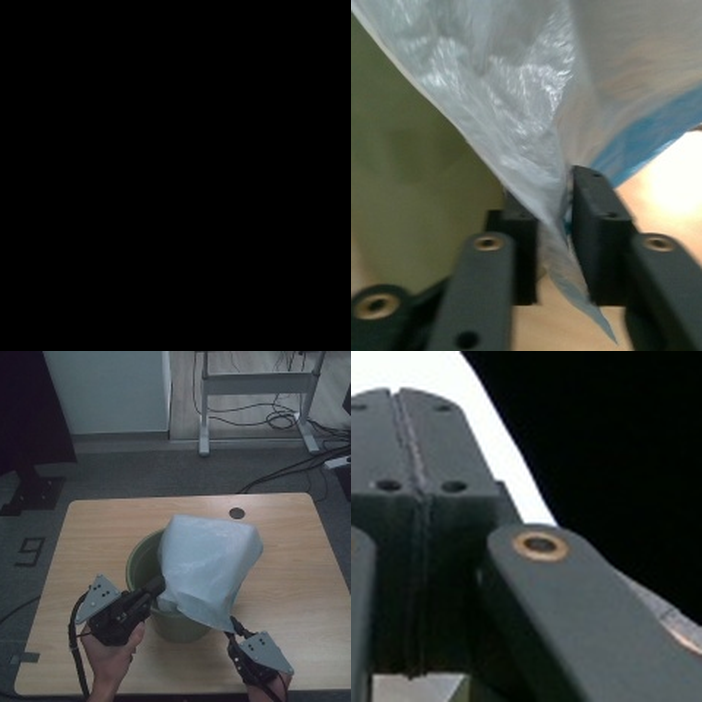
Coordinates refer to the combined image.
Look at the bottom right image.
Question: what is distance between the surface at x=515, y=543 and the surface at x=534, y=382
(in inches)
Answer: 55.2 inches

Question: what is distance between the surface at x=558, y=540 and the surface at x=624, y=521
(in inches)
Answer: 52.7 inches

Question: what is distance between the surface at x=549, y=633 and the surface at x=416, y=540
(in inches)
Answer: 1.0 inches

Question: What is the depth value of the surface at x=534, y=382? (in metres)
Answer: 1.447 metres

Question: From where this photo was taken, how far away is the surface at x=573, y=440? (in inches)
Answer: 56.2 inches

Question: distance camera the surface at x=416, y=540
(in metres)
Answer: 0.086 metres

